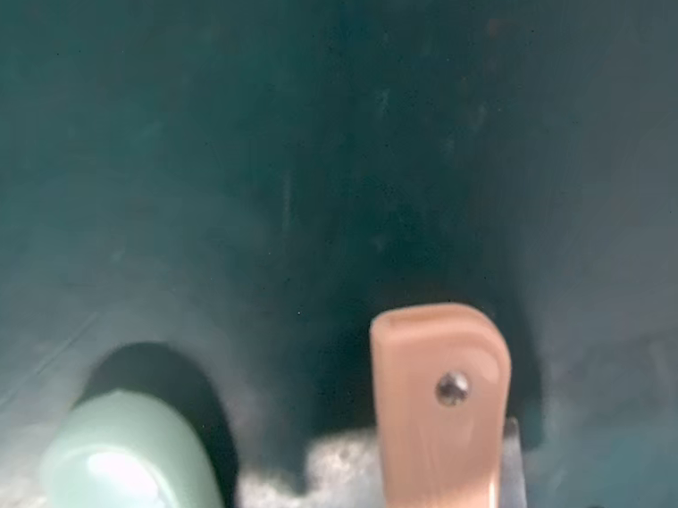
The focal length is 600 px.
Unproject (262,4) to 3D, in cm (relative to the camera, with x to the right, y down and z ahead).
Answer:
(-1.1, -3.4, 8.7)

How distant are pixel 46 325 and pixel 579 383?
9.0cm

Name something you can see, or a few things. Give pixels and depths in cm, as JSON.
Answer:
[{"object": "loose knife", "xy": [440, 389], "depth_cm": 9.1}]

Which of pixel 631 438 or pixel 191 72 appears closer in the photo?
pixel 191 72

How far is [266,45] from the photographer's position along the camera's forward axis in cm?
8.9

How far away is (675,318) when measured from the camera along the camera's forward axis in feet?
0.340

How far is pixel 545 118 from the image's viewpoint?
0.304 feet

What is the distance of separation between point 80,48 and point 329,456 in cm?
7.3

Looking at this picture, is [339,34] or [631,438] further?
[631,438]

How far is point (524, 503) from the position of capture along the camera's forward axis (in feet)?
0.372

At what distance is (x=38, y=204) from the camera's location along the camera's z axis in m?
0.095

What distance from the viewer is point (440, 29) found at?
8.9cm

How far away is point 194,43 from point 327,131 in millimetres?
22

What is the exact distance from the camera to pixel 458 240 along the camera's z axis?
9.8 cm

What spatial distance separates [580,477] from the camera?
113 mm

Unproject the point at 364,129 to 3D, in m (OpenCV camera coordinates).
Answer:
(0.005, -0.018, 0.093)

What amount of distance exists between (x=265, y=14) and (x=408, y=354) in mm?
51
